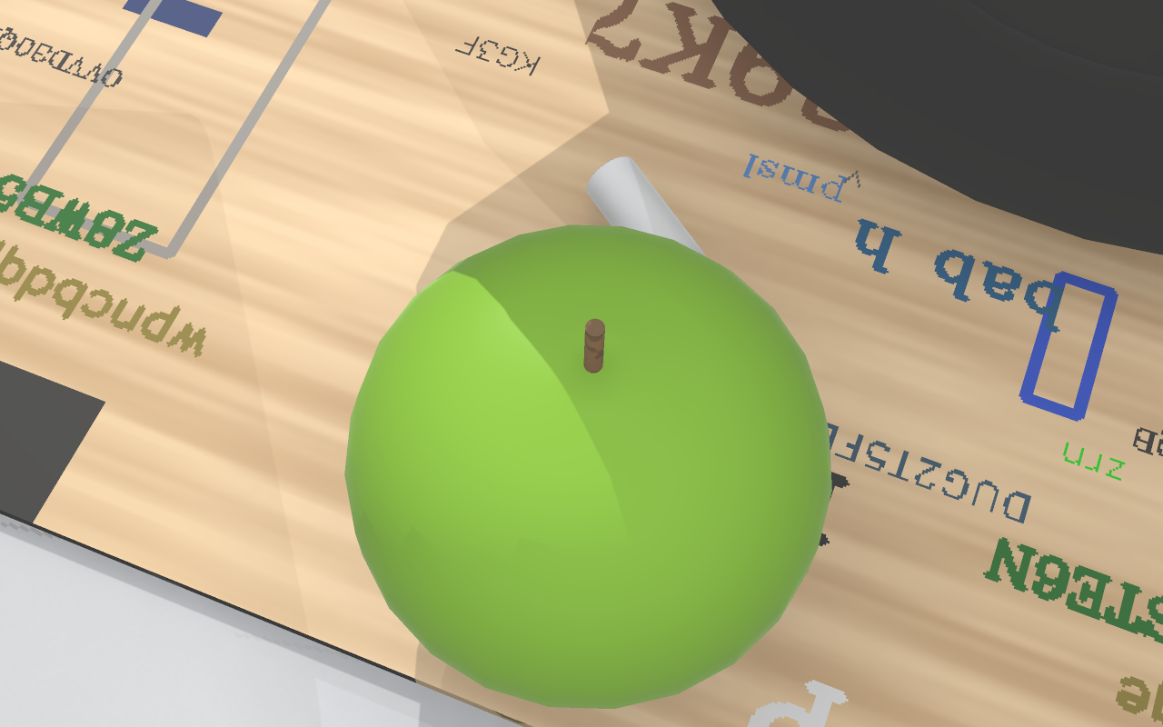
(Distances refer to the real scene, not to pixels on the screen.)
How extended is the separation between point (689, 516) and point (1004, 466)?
9.1cm

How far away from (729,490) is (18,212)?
159 mm

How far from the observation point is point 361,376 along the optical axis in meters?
0.27

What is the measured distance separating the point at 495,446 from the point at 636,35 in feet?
0.45

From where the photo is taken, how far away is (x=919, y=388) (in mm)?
272

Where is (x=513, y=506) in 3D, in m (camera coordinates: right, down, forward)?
(-0.009, 0.018, 0.195)

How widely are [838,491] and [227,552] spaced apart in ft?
0.34

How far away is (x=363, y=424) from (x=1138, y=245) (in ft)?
0.47

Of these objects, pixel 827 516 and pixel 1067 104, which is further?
pixel 1067 104

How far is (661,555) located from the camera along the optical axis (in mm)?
196

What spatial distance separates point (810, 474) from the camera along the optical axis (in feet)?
0.69

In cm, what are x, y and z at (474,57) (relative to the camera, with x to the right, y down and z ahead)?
(-2.1, -6.1, 30.4)

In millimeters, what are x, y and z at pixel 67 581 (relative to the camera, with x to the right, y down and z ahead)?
(-86, 37, 257)

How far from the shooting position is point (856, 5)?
0.30 metres

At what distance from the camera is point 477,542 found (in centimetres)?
19.8

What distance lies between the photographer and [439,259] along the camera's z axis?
283 millimetres

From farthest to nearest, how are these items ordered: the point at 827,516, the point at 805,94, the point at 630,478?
the point at 805,94 > the point at 827,516 > the point at 630,478

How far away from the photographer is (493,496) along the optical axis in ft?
0.64

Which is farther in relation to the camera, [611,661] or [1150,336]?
[1150,336]

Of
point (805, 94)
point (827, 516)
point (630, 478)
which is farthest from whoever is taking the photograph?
point (805, 94)

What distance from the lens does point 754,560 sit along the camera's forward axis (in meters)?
0.20

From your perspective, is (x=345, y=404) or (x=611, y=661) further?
(x=345, y=404)

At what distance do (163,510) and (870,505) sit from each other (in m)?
0.12
